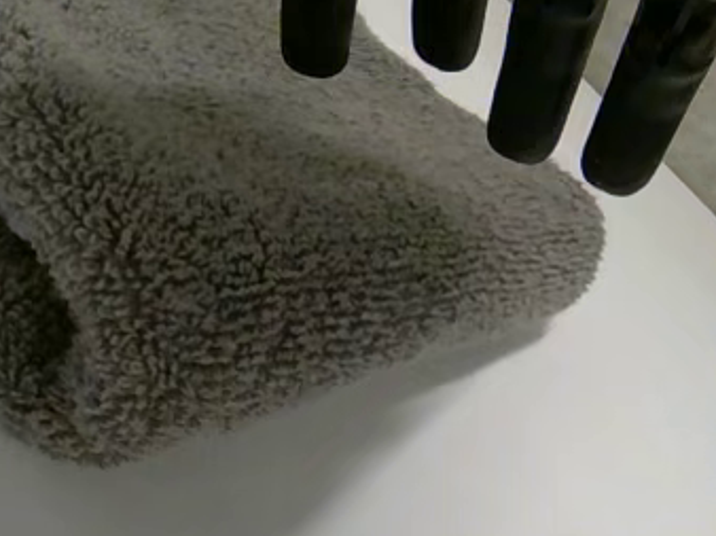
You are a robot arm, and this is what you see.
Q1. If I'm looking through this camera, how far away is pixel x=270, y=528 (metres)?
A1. The depth is 0.170 m.

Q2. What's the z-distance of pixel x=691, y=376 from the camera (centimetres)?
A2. Estimated at 37.2 cm.

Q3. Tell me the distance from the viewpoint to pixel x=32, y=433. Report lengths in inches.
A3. Depth: 5.7 in.

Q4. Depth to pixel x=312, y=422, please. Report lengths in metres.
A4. Looks like 0.200 m.

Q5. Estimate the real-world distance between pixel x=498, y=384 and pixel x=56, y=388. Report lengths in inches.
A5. The distance is about 6.1 in.

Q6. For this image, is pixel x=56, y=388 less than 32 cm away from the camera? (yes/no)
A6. Yes

